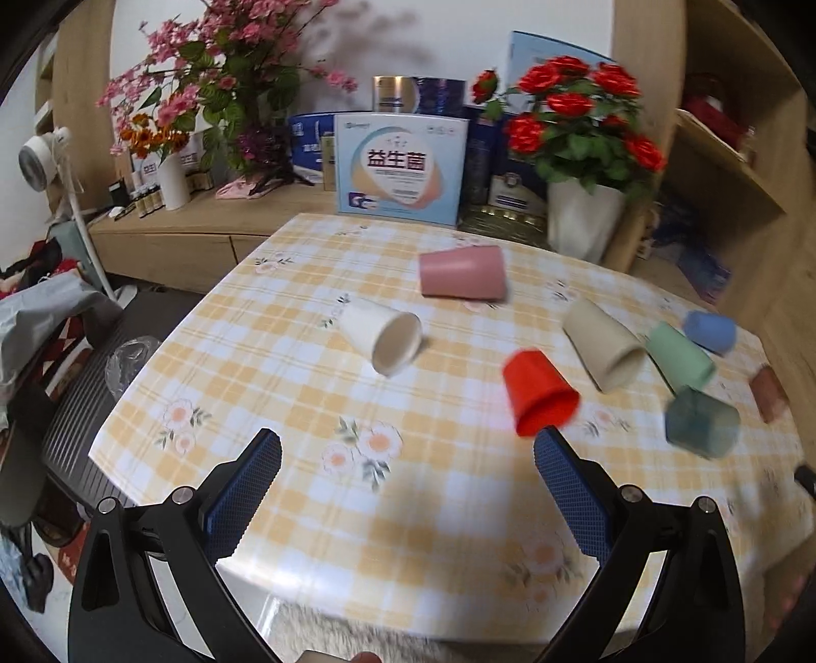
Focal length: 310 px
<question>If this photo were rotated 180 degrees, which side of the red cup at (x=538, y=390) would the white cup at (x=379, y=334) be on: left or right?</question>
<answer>right</answer>
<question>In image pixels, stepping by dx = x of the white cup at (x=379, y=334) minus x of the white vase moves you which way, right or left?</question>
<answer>left</answer>
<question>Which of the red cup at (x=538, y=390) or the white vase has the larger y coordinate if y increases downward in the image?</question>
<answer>the red cup</answer>
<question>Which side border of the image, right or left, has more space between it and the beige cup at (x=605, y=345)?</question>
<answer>left</answer>
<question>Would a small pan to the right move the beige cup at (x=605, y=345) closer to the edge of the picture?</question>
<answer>no</answer>
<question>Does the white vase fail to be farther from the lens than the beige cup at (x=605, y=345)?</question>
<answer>no</answer>
